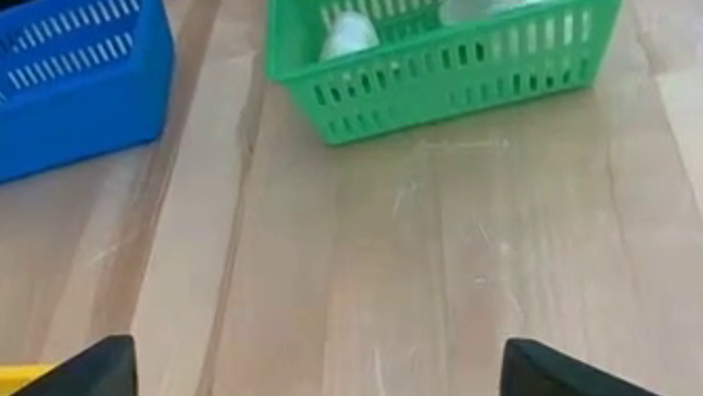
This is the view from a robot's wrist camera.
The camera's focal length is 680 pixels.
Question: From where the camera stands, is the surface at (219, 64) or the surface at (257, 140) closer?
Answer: the surface at (257, 140)

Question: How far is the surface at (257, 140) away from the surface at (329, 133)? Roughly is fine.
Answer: 5 centimeters

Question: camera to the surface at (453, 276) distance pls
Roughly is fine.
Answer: 28 centimeters

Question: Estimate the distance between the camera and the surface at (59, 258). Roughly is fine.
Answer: 34 centimeters

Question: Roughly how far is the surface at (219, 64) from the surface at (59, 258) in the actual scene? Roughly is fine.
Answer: 16 centimeters

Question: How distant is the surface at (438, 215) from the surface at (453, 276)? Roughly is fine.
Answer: 3 centimeters

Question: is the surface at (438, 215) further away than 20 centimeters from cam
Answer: yes

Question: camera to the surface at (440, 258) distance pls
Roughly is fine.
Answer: 28 centimeters

